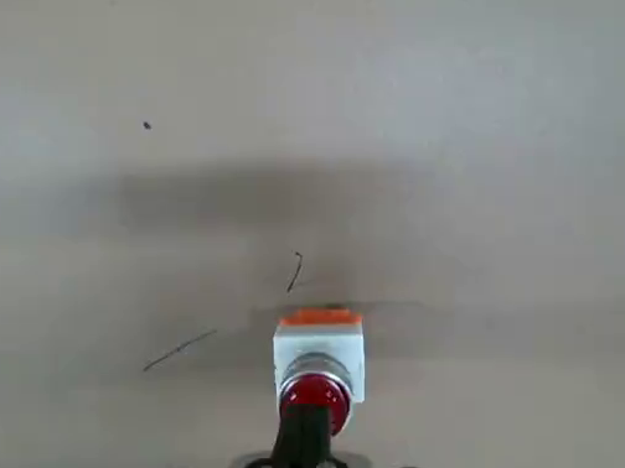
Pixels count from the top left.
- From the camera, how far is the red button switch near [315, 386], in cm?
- Depth: 17.0 cm.
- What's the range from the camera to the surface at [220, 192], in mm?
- Depth: 235 mm.
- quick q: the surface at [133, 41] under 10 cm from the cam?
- No
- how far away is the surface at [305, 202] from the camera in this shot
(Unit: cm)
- Somewhere near 23.3 cm.
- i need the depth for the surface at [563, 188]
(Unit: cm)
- Roughly 22.2 cm.
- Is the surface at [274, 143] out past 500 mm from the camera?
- No
